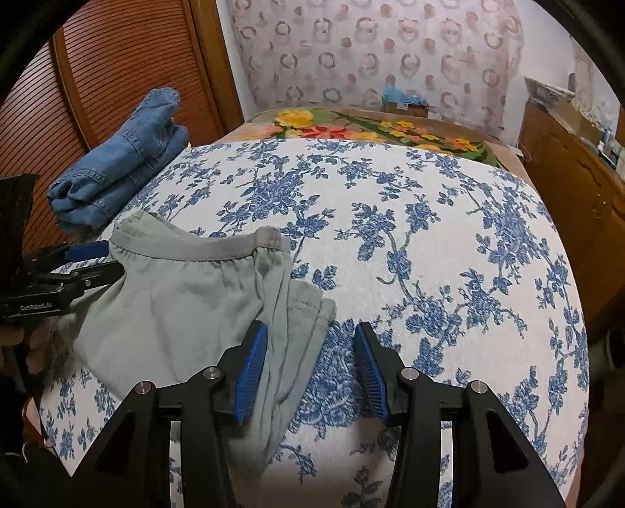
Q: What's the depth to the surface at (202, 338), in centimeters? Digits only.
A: 13.4
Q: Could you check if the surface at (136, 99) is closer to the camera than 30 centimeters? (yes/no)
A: no
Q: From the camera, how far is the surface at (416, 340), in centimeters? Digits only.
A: 12.7
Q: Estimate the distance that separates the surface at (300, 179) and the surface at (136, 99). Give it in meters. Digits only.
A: 0.931
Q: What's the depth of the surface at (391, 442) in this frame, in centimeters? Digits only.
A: 9.7
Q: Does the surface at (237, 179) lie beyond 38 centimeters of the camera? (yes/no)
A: no
